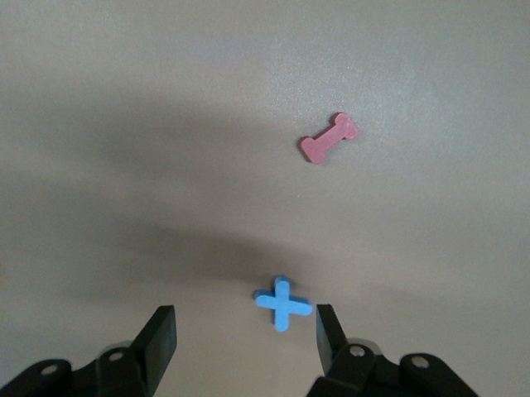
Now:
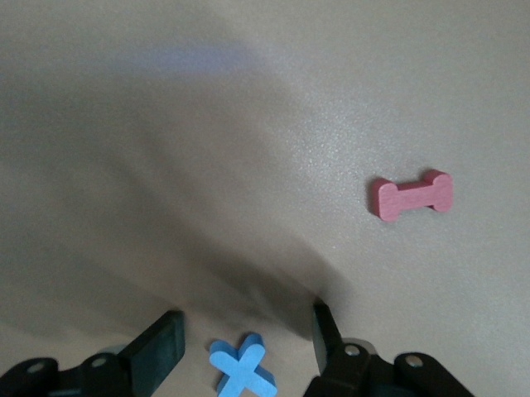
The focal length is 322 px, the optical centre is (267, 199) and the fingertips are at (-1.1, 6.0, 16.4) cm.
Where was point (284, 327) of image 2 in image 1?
[295, 263]
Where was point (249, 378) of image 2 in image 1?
[289, 305]
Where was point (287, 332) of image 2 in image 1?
[299, 266]
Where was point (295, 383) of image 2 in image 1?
[323, 297]
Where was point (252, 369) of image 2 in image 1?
[287, 299]
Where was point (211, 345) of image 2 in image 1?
[255, 294]
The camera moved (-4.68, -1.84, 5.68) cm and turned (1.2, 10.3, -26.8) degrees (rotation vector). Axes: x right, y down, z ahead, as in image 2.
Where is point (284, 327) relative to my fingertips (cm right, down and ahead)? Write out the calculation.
Match in image 1: (295, 263)
Lens distortion: small
Without the rotation = (295, 263) rotated by (-1.2, -10.3, 26.8) degrees = (205, 263)
Shift in x = 205 - 284 = -79 px
Pixels from centre = 205 - 267 = -62 px
Depth = (focal length * move right - pixels from centre * move ahead) / shift = (322 * (-4.68) - (-62) * 5.68) / (-79) = (-1506.96 - (-352.16)) / (-79) = -1154.8 / (-79) = 14.6 cm
Right of the camera = (x - centre x) * depth / focal length = (284 - 267) * 14.6 / 322 = 0.8 cm
Down from the camera = (y - centre y) * depth / focal length = (327 - 199) * 14.6 / 322 = 5.8 cm
Offset = (right, down, depth) - fingertips = (0.8, 5.8, 14.6) - (-1.1, 6.0, 16.4) = (1.9, -0.2, -1.8) cm
If I closed now, would that point be between the fingertips? yes
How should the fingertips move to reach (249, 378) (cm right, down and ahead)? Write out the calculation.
Match in image 1: (289, 305)
Lens distortion: small
Without the rotation = (289, 305) rotated by (-1.2, -10.3, 26.8) degrees = (180, 299)
Shift in y = 299 - 378 = -79 px
Pixels from centre = 299 - 199 = 100 px
Depth = (focal length * move down - pixels from centre * move ahead) / shift = (322 * (-1.84) - 100 * 5.68) / (-79) = (-592.48 - 568) / (-79) = -1160.48 / (-79) = 14.7 cm
Right of the camera = (x - centre x) * depth / focal length = (249 - 267) * 14.7 / 322 = -0.8 cm
Down from the camera = (y - centre y) * depth / focal length = (378 - 199) * 14.7 / 322 = 8.2 cm
Offset = (right, down, depth) - fingertips = (-0.8, 8.2, 14.7) - (-1.1, 6.0, 16.4) = (0.3, 2.2, -1.7) cm
If I closed now, would that point be between the fingertips? no
